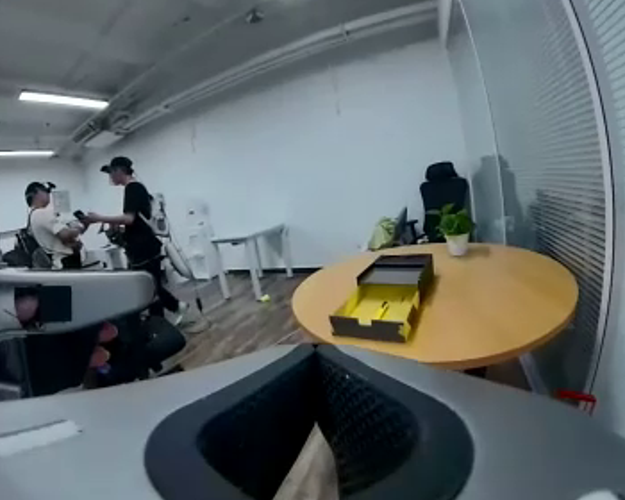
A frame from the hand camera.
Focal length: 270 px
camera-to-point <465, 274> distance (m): 0.91
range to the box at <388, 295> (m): 0.83
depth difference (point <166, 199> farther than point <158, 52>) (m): 1.22
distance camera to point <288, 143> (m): 3.31
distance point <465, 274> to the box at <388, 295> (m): 0.33
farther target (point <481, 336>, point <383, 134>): point <383, 134>
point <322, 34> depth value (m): 2.24
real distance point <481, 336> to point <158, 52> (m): 4.96
